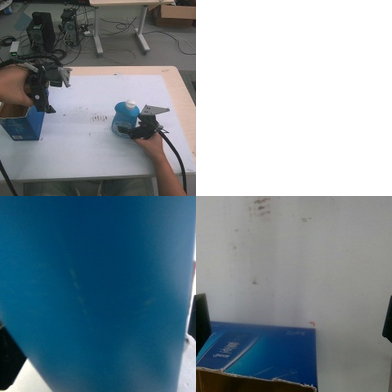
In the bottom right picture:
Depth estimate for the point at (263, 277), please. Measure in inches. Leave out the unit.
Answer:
13.2
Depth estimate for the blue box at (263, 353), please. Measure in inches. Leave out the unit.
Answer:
9.5
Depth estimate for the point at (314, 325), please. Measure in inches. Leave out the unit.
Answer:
13.5
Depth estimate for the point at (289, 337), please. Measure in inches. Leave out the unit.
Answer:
11.8
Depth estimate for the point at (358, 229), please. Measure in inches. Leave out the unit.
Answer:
12.0
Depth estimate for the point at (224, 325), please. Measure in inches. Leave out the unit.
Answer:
13.5
